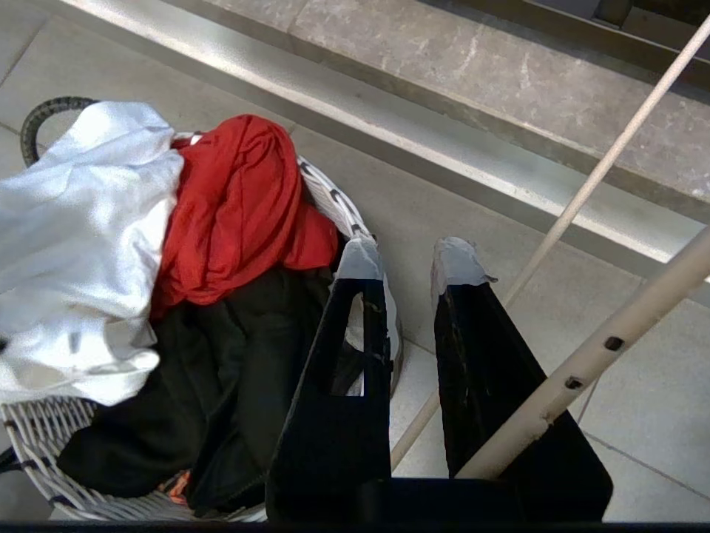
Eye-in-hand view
I'm trying to tell which is farther from the camera, the surface at (161, 508) or the surface at (683, 491).
the surface at (683, 491)

What's the z-distance of the surface at (598, 131) from the camera (metres)?
approximately 0.445 m

Which of the surface at (506, 248) and the surface at (295, 165) is the camera farther from?
the surface at (506, 248)

Can you tell how far the surface at (139, 446) is from the camera (metres)?
approximately 0.430 m

